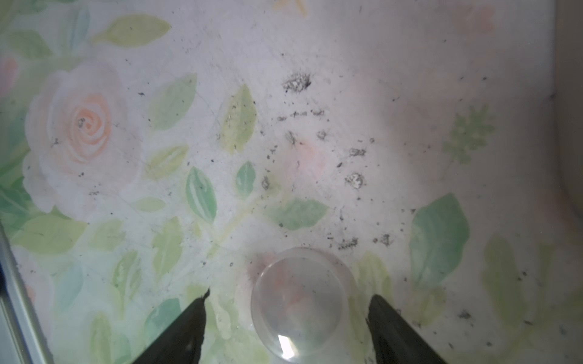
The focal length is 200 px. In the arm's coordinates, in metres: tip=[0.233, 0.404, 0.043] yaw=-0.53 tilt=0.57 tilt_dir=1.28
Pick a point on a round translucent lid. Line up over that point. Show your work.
Round translucent lid: at (300, 302)
Spot straight below the gripper: (294, 284)
Offset right in the picture: about 0.003 m
Offset up in the picture: about -0.010 m
Picture right, in the arm's axes = (cos(yaw), sin(yaw)) = (cos(-0.53), sin(-0.53)) = (0.863, -0.506)
Picture up, in the arm's axes = (-sin(yaw), cos(yaw)) = (0.506, 0.863)
Move = offset right * picture right + offset up * picture up = 0.003 * (0.863, -0.506) + (-0.010) * (0.506, 0.863) = (-0.002, -0.010) m
Goal = tip + move = (0.233, 0.404) + (-0.002, -0.010) = (0.231, 0.394) m
Distance to move = sqrt((-0.002)^2 + (-0.010)^2) = 0.010 m
Lined up to begin with (within 0.02 m)? 0.010 < 0.02, so yes
